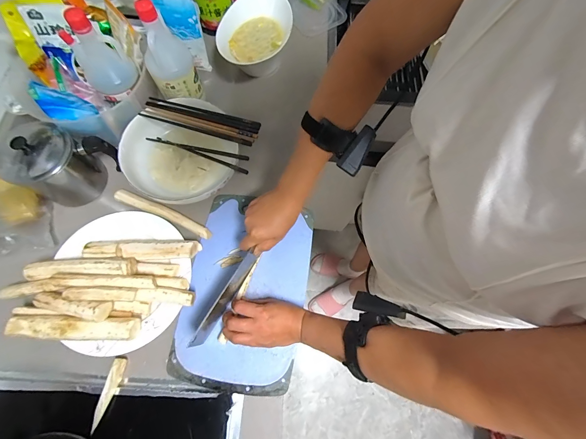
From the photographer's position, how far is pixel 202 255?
1.692 feet

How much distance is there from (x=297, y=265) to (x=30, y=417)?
52.2cm

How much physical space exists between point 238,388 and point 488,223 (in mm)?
439

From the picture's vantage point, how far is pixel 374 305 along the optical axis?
0.393 m

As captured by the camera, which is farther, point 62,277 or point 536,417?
point 62,277

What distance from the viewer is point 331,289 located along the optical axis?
1.228 meters

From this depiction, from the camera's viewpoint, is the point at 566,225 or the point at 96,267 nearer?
the point at 566,225

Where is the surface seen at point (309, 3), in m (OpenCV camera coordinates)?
(0.047, -0.608, 0.759)

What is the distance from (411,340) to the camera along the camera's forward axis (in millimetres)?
321

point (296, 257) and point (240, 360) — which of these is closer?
point (240, 360)

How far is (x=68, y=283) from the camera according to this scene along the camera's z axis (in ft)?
1.404

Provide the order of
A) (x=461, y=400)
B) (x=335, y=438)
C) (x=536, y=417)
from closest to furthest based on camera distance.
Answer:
(x=536, y=417)
(x=461, y=400)
(x=335, y=438)

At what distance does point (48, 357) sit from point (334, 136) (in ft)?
1.976

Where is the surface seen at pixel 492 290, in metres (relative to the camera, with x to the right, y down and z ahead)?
(0.170, 0.060, 0.230)

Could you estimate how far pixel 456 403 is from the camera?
0.243 m

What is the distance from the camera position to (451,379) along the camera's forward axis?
25.4 cm

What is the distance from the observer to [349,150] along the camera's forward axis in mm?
389

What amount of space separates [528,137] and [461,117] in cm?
6.1

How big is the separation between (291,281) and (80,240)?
0.397 m

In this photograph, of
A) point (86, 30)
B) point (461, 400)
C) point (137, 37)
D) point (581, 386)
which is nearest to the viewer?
point (581, 386)

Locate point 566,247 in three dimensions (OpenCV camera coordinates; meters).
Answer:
(0.172, 0.018, 0.170)

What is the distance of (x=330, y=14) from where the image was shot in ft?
2.438

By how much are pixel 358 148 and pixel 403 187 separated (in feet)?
0.286
